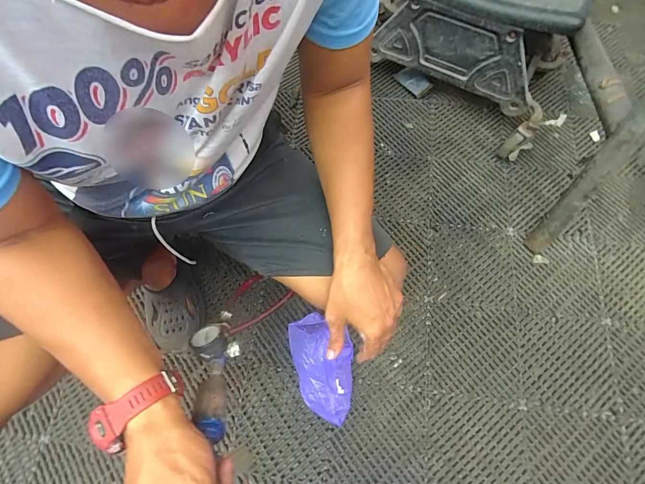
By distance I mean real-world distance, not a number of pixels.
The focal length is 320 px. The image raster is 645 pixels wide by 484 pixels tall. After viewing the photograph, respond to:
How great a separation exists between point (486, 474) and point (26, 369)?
2.576ft

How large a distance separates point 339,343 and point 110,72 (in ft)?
1.260

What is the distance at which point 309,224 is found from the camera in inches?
18.94

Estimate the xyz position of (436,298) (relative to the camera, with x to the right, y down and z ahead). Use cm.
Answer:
(27.5, 13.6, 77.1)

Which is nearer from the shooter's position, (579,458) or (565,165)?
(579,458)

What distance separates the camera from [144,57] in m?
0.230

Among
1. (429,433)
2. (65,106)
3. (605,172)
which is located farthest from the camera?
(429,433)

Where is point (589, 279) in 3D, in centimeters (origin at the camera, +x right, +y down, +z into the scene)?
(64.1, 9.1, 76.8)

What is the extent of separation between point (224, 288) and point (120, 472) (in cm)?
42.5

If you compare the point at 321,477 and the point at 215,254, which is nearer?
the point at 321,477

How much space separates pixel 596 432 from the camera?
26.04 inches

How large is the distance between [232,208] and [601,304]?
2.813ft

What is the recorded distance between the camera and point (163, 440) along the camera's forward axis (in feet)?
0.874

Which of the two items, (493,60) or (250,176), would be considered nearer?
(250,176)

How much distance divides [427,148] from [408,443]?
74.2cm

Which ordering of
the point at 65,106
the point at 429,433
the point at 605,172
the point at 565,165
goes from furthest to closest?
the point at 565,165
the point at 429,433
the point at 605,172
the point at 65,106

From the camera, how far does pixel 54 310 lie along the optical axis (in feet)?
0.946

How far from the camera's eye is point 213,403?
1.121 ft

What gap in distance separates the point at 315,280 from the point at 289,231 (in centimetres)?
8.4

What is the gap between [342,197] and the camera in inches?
16.28

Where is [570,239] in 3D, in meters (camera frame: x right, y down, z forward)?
(0.624, -0.005, 0.803)

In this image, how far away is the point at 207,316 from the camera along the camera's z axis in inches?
30.17

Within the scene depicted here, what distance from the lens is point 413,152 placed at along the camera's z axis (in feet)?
2.991
